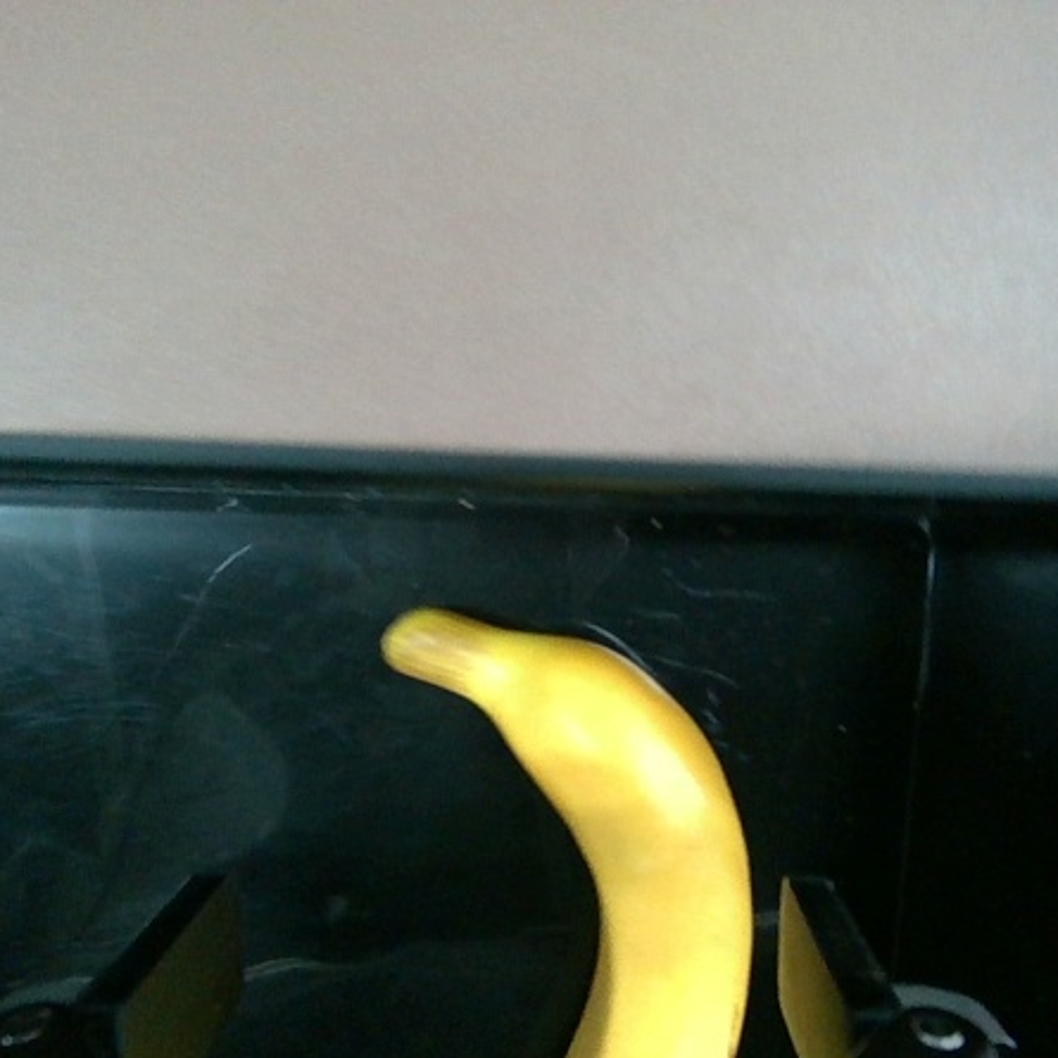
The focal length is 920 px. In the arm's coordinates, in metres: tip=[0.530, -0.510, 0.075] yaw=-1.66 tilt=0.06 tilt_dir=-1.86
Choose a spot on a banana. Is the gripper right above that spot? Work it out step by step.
Banana: at (633, 859)
Going straight down, the gripper lands at: (511, 791)
Error right in the image: about 0.028 m
Error up in the image: about -0.005 m
Image right, in the arm's axes = (cos(yaw), sin(yaw)) = (cos(-1.66), sin(-1.66)) = (-0.089, -0.996)
Image up, in the arm's axes = (-sin(yaw), cos(yaw)) = (0.996, -0.089)
Move = error right * image right + error up * image up = 0.028 * (-0.089, -0.996) + (-0.005) * (0.996, -0.089) = (-0.007, -0.027) m
Goal = tip + move = (0.530, -0.510) + (-0.007, -0.027) = (0.523, -0.537) m
Length of the move = sqrt((-0.007)^2 + (-0.027)^2) = 0.028 m
Lined up (within 0.02 m)? 0.028 >= 0.02, so no
